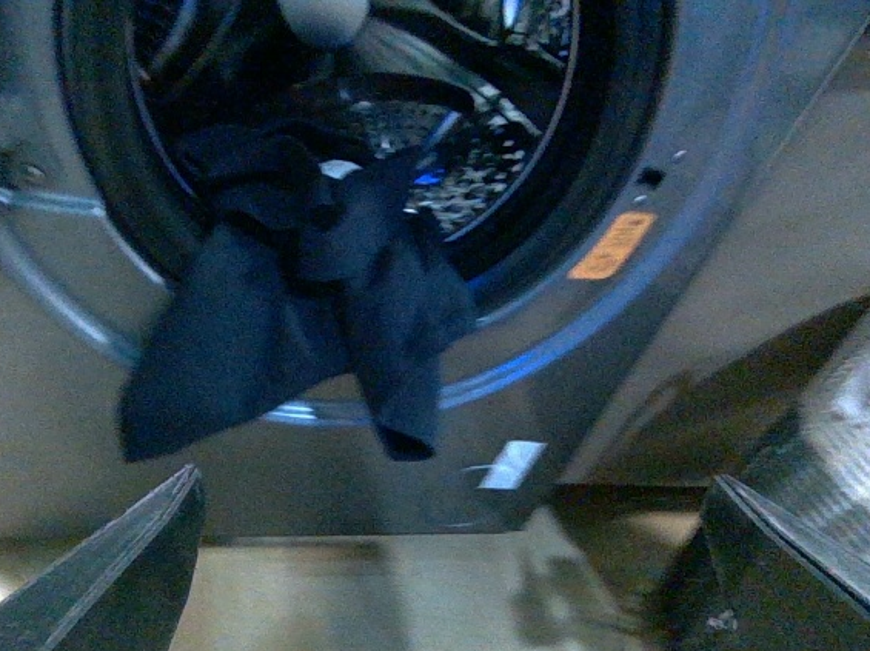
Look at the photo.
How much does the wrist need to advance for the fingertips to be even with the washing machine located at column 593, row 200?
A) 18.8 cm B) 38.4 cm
B) 38.4 cm
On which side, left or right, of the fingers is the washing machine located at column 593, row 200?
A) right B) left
A) right
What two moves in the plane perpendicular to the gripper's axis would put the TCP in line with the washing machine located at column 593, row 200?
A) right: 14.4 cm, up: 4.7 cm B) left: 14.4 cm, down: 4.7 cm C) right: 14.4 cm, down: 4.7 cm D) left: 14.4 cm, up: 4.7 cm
C) right: 14.4 cm, down: 4.7 cm
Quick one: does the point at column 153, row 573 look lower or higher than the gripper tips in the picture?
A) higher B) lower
B) lower
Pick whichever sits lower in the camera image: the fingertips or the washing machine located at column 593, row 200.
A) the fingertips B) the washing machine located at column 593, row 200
A) the fingertips
